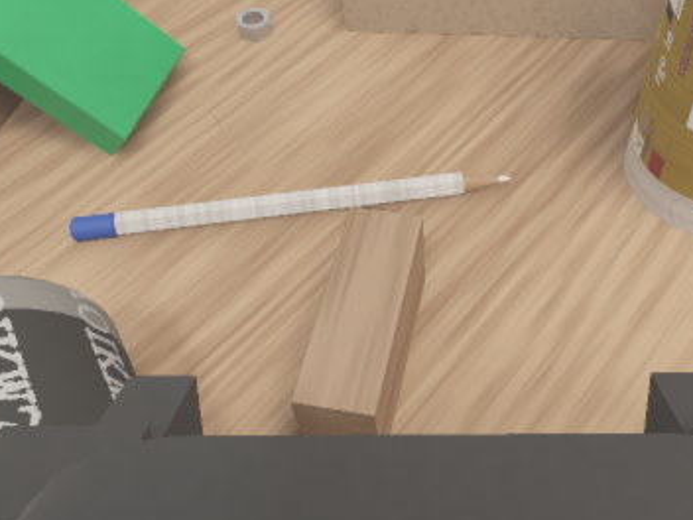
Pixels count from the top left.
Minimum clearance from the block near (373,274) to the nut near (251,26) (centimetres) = 12.4 centimetres
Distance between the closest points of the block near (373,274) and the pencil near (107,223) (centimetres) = 2.5 centimetres
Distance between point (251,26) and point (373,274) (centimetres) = 15.4 centimetres
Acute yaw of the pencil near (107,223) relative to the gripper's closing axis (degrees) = 8 deg
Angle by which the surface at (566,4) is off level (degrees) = 90 deg
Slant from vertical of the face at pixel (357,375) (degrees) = 90 deg
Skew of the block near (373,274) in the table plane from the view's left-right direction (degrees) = 76 deg
